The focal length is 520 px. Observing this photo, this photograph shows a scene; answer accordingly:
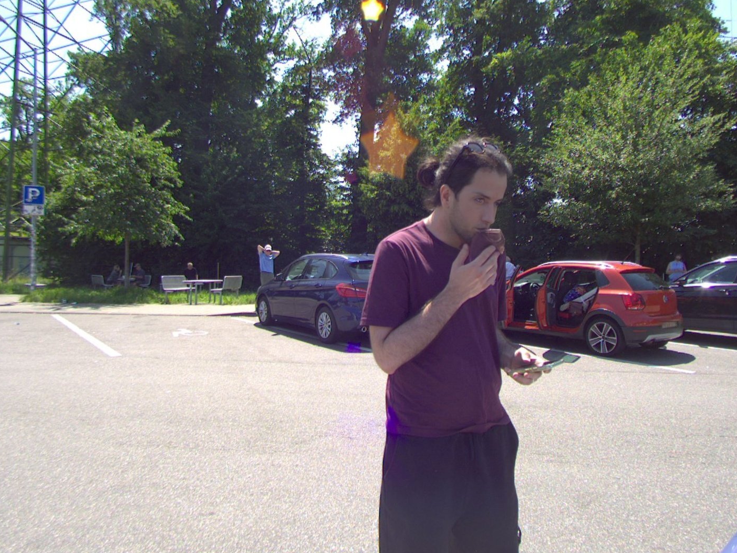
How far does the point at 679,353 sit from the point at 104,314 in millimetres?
12767

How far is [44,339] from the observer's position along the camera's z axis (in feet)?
30.1

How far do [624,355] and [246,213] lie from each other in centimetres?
2166

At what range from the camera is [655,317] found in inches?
321

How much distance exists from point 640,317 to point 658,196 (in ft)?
33.7

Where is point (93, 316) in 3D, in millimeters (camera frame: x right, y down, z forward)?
(-6914, 951, 12873)

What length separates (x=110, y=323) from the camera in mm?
11515

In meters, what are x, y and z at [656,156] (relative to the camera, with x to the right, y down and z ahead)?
(9.74, -3.93, 17.91)

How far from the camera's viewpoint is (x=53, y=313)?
1344cm

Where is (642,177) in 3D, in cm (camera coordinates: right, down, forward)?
(879, -308, 1702)

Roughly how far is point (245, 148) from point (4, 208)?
16015 millimetres

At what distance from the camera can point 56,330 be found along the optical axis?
1030 cm

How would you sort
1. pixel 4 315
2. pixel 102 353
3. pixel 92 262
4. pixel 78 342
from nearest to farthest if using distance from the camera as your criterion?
pixel 102 353
pixel 78 342
pixel 4 315
pixel 92 262

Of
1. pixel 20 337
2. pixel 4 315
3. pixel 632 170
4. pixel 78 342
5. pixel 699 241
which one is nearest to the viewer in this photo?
pixel 78 342

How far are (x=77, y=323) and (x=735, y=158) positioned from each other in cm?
2287

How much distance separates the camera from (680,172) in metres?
15.7

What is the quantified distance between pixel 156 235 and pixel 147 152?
280cm

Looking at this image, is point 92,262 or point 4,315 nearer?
point 4,315

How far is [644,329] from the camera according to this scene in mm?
8085

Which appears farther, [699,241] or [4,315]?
[699,241]

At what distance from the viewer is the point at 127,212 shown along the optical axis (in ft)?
58.0

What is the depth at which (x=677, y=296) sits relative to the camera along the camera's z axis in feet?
28.4
